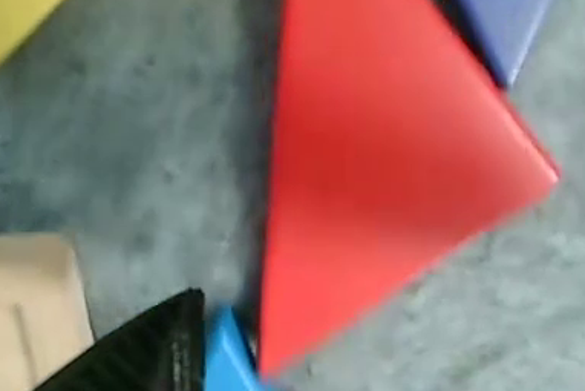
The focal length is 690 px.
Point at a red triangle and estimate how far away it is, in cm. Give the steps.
Pixel: (403, 155)
Endpoints: (275, 107), (523, 125)
Apparent span = sqrt((523 - 275)^2 + (125 - 107)^2) = 249 px
Real span ≈ 4.0 cm
Depth = focal length * real span / apparent span = 690 * 4.0 / 249 = 11.1 cm
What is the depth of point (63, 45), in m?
0.114
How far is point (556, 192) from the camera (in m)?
0.127
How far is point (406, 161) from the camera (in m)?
0.114
